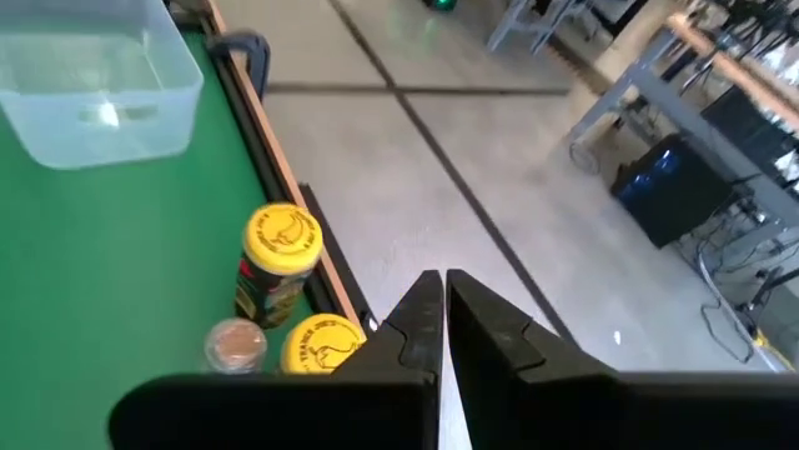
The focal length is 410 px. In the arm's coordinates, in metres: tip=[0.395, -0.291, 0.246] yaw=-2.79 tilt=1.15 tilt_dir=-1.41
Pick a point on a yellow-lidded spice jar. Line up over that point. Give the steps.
Yellow-lidded spice jar: pixel (284, 244)
Spot straight below the gripper: below the picture
Gap right in the picture ≈ -0.034 m
Gap up in the picture ≈ 0.104 m
Picture right, in the arm's axes = (cos(yaw), sin(yaw)) = (cos(-2.79), sin(-2.79)) = (-0.939, -0.344)
Picture up, in the arm's axes = (-sin(yaw), cos(yaw)) = (0.344, -0.939)
Move = gap right * picture right + gap up * picture up = -0.034 * (-0.939, -0.344) + 0.104 * (0.344, -0.939) = (0.068, -0.086) m
Goal = tip + move = (0.395, -0.291) + (0.068, -0.086) = (0.463, -0.377) m
Length of the move = sqrt(0.068^2 + (-0.086)^2) = 0.110 m
Lined up already (within 0.02 m)? 0.110 >= 0.02, so no
